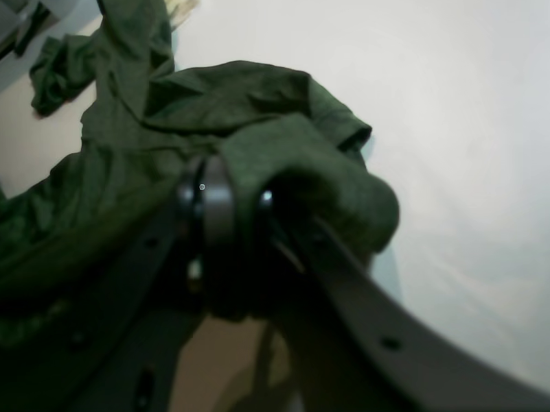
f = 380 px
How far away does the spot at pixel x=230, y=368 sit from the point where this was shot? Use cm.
~22.3 centimetres
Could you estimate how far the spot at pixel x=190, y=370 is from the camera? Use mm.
~233 millimetres
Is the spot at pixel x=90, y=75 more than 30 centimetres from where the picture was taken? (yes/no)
Yes
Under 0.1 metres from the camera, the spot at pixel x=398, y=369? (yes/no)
Yes
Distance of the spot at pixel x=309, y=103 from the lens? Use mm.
~253 millimetres
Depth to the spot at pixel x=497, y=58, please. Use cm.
~23.5 centimetres
